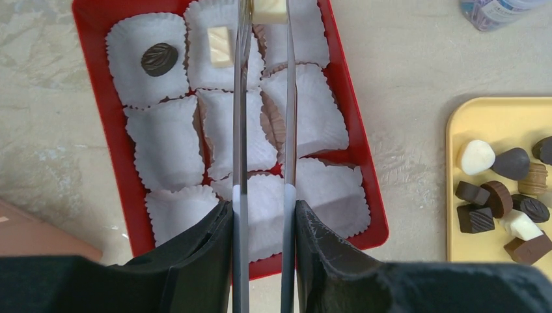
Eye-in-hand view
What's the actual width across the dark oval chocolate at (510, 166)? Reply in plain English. To fit around the dark oval chocolate at (510, 166), the fingers should spread 32 mm.
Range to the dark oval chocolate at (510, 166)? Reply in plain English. From the viewpoint of this photo, the dark oval chocolate at (510, 166) is 264 mm away.
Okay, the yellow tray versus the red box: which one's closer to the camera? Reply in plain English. When the yellow tray and the red box are compared by distance to the camera, the closer is the red box.
